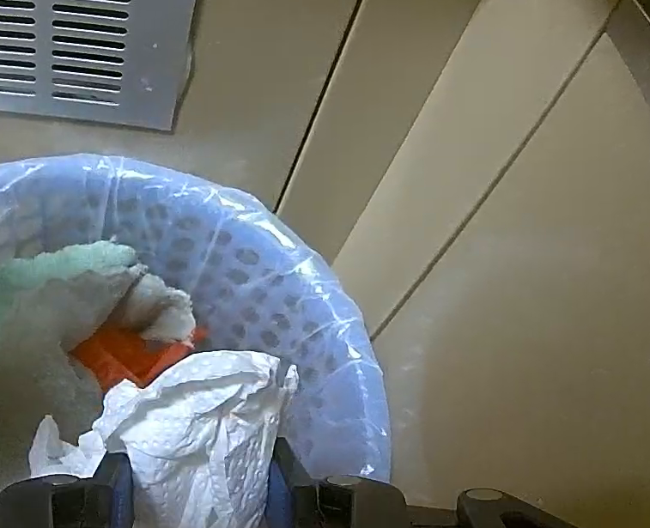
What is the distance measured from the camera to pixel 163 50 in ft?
0.783

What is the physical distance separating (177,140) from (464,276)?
0.141 meters

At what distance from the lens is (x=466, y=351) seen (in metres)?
0.211

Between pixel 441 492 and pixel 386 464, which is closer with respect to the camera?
pixel 441 492

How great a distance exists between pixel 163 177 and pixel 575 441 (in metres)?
0.212

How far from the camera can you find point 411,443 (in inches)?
9.29

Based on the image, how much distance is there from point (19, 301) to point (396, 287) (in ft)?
0.534

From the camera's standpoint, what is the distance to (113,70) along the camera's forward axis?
24.4 centimetres

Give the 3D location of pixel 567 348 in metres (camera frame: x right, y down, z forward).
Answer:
(0.064, 0.021, 0.159)

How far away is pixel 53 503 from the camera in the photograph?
0.082 meters

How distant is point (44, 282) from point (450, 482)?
0.189 meters

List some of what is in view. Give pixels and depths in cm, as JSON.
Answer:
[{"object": "crumpled white paper towel", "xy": [211, 435], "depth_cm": 11.9}]

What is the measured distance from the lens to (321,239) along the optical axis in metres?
0.345

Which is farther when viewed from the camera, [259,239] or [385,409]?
[259,239]

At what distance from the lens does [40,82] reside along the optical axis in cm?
24.5

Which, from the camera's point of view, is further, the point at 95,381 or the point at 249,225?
the point at 249,225

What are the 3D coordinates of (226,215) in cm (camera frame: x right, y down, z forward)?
(-4.5, -2.2, 29.1)

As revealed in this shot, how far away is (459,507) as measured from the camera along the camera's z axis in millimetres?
90
